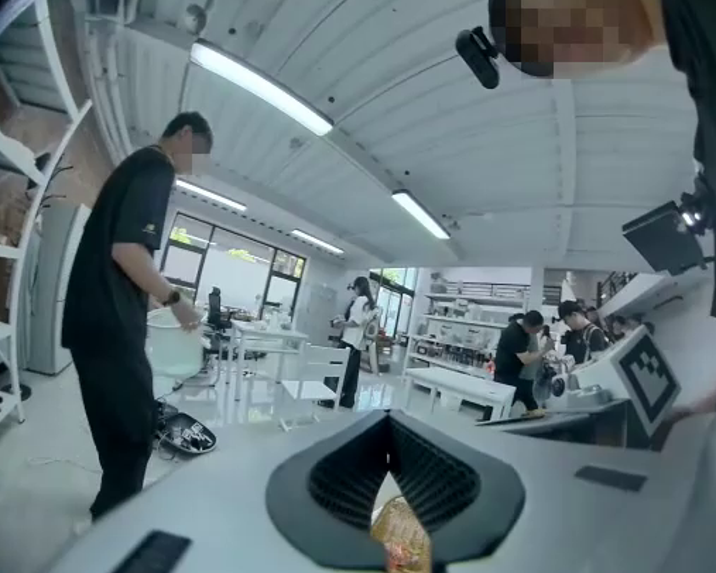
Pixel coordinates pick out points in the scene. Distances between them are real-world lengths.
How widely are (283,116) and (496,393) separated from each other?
3083 mm

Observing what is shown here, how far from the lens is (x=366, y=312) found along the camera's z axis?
2.35 m

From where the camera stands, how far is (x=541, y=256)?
2.87 m

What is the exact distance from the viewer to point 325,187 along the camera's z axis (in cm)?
296.8

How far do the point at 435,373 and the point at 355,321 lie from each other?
3.393 ft

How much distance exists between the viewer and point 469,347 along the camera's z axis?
299.6 centimetres

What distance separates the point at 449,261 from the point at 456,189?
80.60 inches

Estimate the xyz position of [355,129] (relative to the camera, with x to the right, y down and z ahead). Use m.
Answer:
(-0.060, -1.547, 1.859)

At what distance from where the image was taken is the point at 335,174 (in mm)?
2652

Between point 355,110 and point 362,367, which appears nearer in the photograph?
point 355,110

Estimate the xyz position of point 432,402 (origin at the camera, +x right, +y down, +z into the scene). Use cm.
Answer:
(73.6, 117.2, 186.2)

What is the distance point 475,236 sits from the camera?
10.582 ft

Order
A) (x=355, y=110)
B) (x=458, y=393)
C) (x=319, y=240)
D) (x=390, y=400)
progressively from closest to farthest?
(x=458, y=393), (x=355, y=110), (x=390, y=400), (x=319, y=240)

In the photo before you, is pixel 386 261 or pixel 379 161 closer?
pixel 379 161

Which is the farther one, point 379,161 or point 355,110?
point 379,161

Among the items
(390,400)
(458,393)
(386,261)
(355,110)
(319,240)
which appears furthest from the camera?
(386,261)

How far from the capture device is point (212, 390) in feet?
6.42

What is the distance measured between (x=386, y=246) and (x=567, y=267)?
355.7cm

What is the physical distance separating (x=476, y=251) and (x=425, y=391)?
283.7cm

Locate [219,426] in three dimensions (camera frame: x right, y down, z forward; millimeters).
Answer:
(-1144, 1091, 1365)

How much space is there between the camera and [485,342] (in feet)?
9.33

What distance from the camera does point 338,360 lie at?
158.0cm

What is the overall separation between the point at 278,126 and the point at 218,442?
114.57 inches
